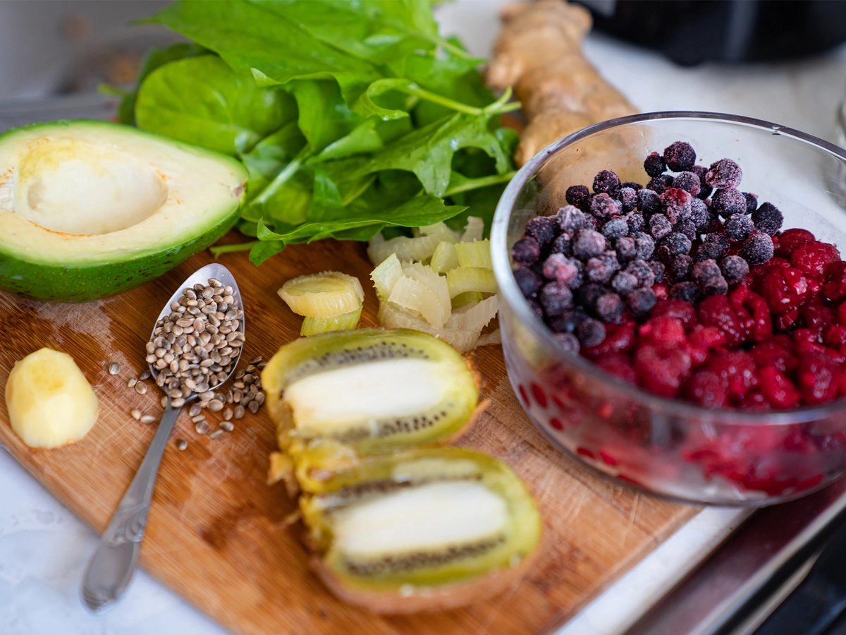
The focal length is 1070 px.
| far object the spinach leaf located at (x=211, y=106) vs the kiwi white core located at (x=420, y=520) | The spinach leaf. |
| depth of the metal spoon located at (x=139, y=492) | 320mm. |
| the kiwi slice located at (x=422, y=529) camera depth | 296mm. |
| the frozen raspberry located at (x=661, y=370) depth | 303mm. |
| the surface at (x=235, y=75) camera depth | 421mm. |
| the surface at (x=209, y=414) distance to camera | 351mm. |
